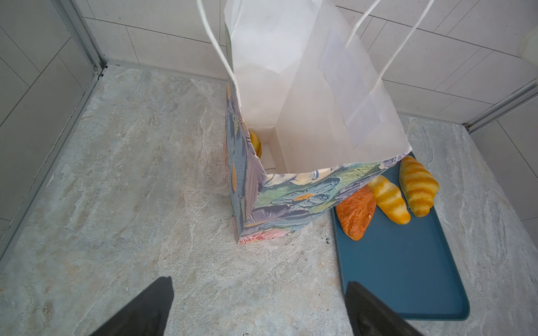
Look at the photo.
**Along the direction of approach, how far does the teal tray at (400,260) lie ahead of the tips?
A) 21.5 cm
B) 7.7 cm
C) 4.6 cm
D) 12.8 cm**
A

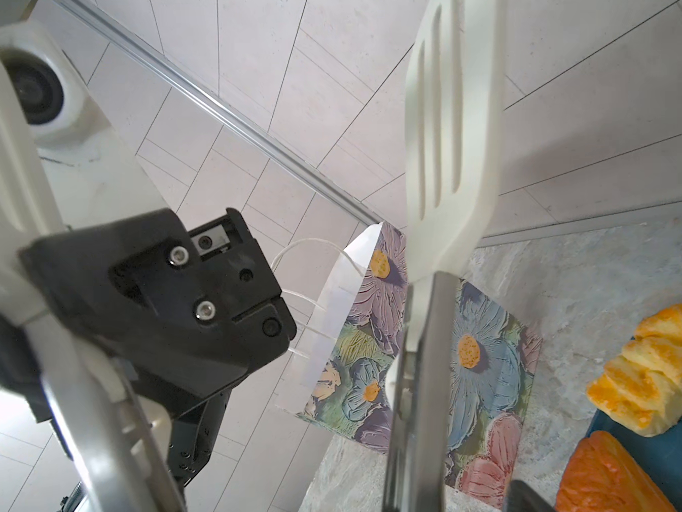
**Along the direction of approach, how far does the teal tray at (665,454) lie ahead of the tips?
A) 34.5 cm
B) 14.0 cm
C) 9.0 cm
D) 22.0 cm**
B

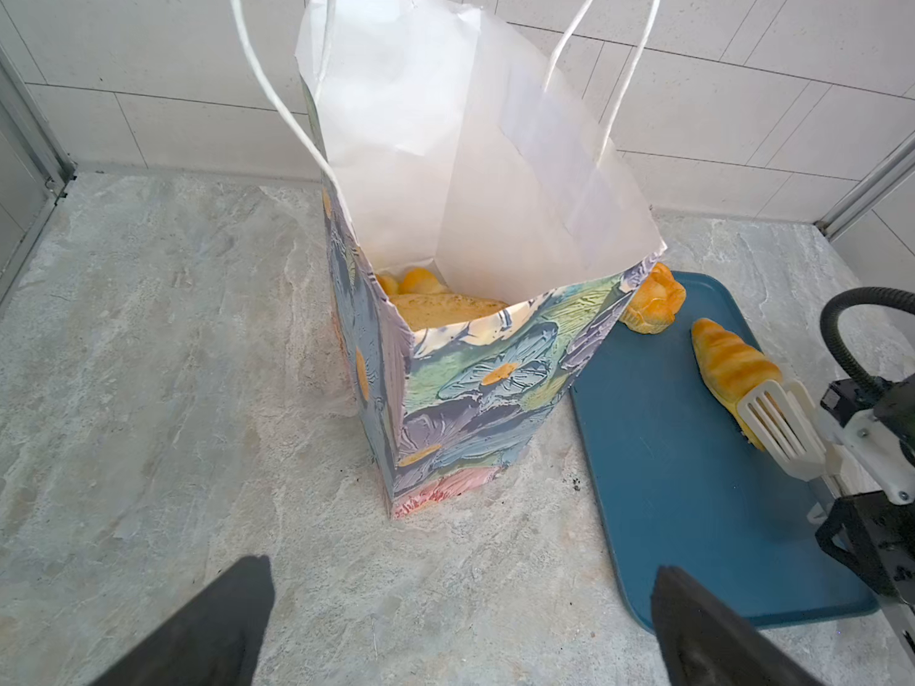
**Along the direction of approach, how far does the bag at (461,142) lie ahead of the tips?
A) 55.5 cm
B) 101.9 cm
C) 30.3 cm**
C

